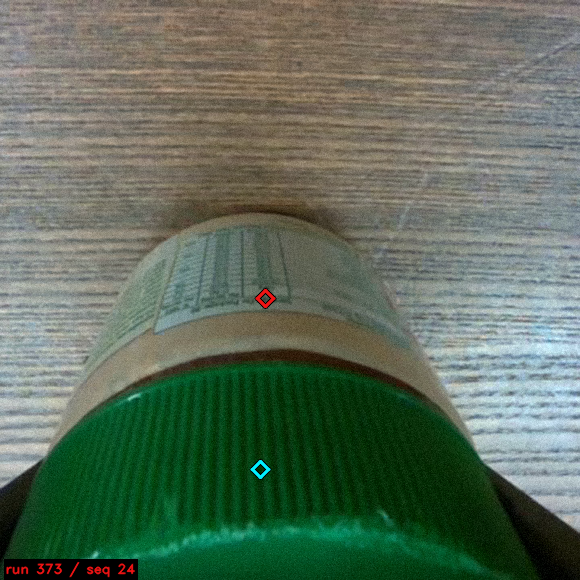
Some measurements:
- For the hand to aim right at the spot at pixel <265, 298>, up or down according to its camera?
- up
